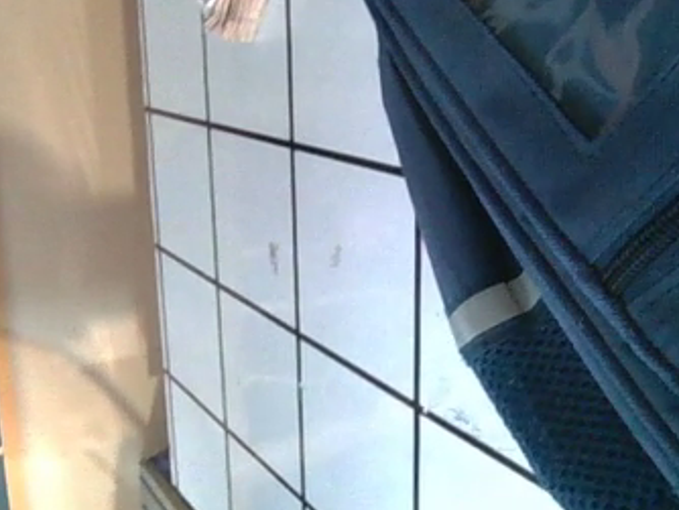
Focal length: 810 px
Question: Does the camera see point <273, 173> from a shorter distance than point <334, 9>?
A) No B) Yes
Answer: A)

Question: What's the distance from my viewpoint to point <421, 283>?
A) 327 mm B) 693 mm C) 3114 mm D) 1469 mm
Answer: A)

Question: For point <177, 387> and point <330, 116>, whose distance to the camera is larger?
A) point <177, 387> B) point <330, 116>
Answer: A)

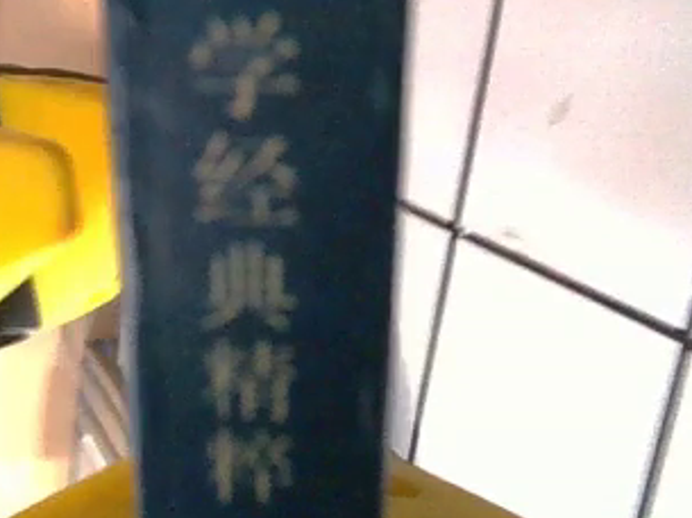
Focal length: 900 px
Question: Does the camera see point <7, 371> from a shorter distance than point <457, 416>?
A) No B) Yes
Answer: A)

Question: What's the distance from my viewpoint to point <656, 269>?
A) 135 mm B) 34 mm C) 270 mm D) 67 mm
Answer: C)

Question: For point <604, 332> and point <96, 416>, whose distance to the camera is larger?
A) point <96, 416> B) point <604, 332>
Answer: A)

